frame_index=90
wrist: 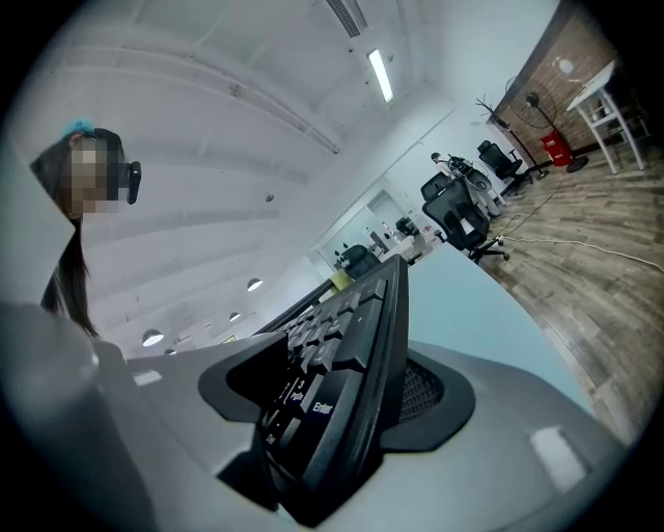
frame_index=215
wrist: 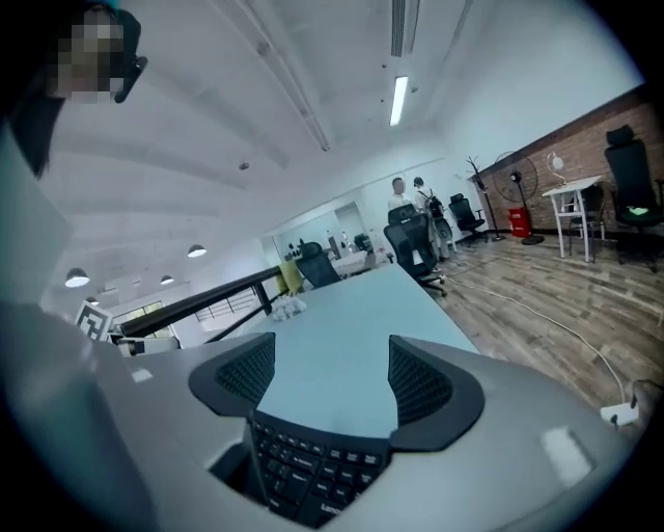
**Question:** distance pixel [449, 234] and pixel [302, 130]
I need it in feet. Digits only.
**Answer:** 11.5

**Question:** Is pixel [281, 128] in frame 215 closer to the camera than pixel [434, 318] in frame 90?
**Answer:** no

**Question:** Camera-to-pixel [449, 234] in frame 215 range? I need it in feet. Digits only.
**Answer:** 7.9

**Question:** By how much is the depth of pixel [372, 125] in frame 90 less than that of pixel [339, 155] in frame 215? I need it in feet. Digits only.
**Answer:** 1.9

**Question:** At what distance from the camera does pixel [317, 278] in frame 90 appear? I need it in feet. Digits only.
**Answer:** 16.3

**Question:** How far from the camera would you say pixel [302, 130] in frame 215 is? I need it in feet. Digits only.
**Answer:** 8.7

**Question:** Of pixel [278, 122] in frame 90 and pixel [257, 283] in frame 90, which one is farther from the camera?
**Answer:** pixel [257, 283] in frame 90

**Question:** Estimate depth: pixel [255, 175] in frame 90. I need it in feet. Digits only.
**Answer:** 9.0

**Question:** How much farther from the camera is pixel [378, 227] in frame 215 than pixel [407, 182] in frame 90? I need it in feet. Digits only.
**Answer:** 2.0

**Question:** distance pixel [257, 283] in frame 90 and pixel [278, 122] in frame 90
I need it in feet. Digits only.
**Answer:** 13.1

